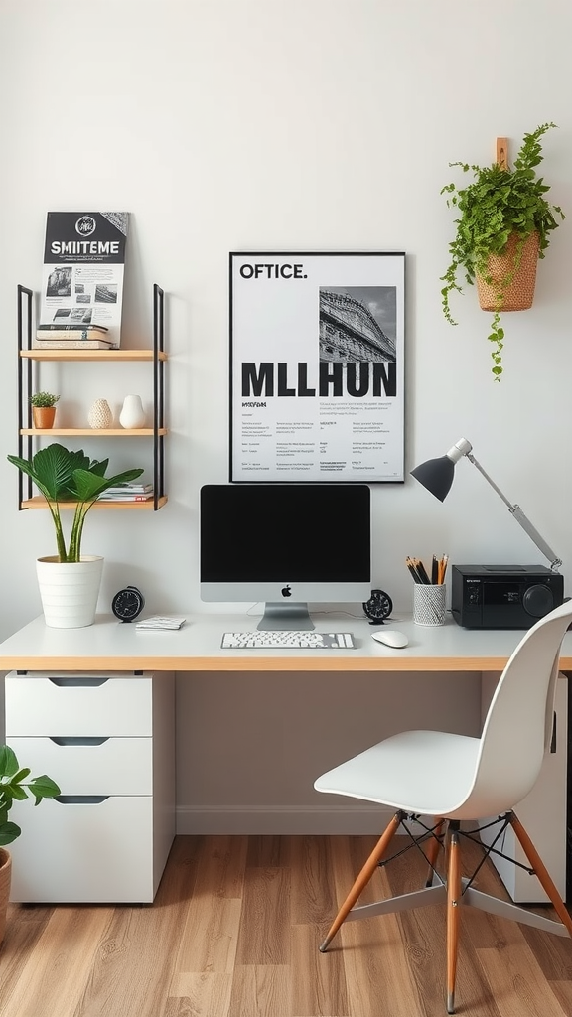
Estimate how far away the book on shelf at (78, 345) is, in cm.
274.4
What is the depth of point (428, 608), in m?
2.736
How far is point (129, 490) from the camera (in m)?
2.797
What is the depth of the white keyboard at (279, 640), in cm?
249.8
